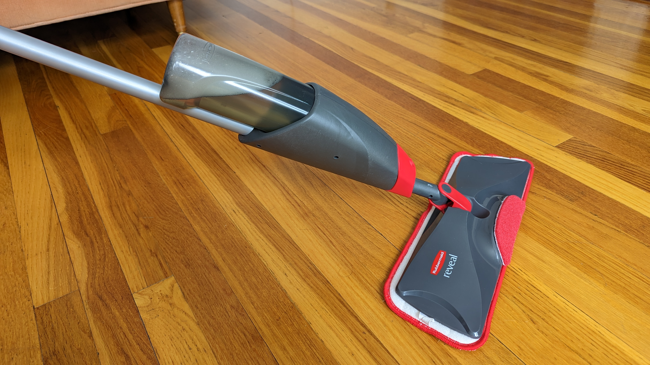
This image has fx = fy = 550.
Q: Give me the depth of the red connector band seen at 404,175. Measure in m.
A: 0.752 meters.
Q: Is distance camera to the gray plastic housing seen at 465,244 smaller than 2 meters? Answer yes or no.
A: Yes.
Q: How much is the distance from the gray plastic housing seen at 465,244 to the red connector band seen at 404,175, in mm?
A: 124 millimeters.
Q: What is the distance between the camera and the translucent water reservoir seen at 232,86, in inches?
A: 24.4 inches.
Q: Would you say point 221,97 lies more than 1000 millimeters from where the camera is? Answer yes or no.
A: No.
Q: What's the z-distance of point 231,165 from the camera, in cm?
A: 98.9 centimeters.
